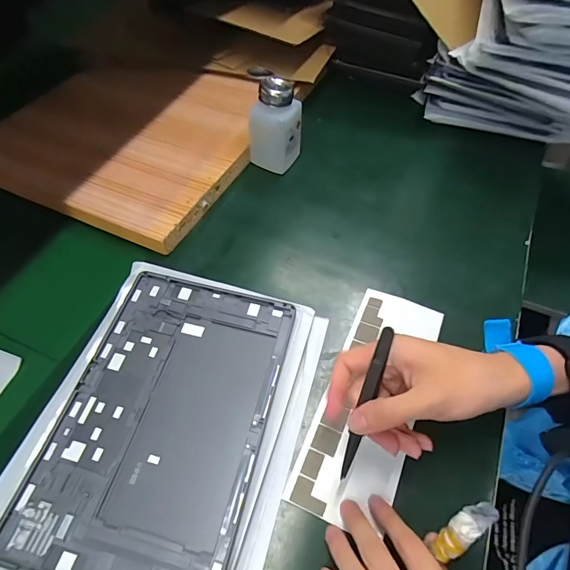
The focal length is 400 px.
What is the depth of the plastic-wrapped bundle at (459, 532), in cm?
25.9
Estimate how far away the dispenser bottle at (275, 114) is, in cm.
50.8
